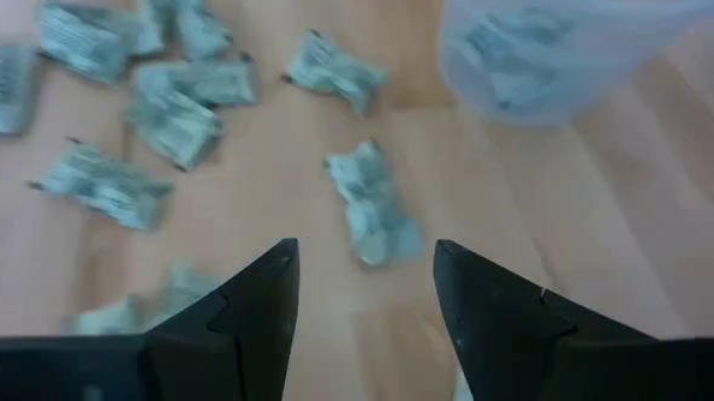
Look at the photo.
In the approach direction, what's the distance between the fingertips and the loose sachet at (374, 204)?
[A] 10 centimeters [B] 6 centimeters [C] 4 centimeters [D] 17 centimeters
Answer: [B] 6 centimeters
